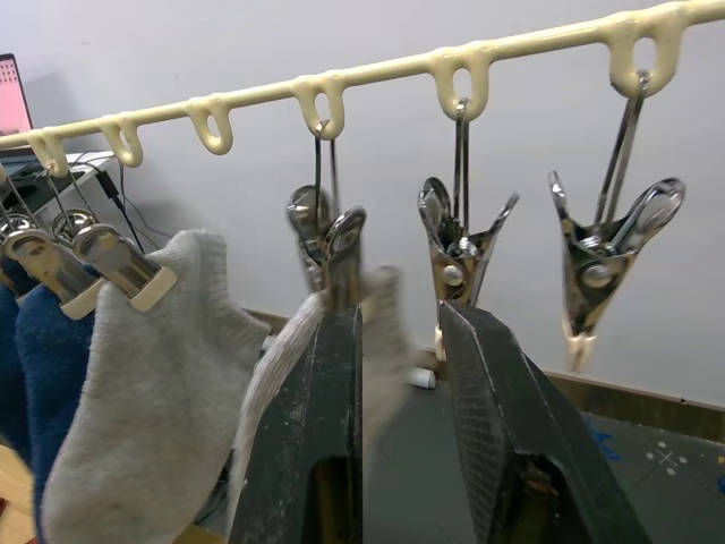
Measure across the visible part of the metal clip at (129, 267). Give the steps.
Physical size: about 4.1 cm
Edge pixels: (85, 228), (161, 296)
Size in the image = sqrt((161 - 85)^2 + (296 - 228)^2) = 102 px
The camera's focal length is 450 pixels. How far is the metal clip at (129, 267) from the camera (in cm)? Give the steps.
Depth = focal length * physical size / size in the image = 450 * 4.1 / 102 = 18.1 cm
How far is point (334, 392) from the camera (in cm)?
7.0
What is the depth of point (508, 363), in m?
0.075
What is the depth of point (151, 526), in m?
0.213
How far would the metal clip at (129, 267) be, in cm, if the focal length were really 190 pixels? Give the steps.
Depth = focal length * physical size / size in the image = 190 * 4.1 / 102 = 7.6 cm
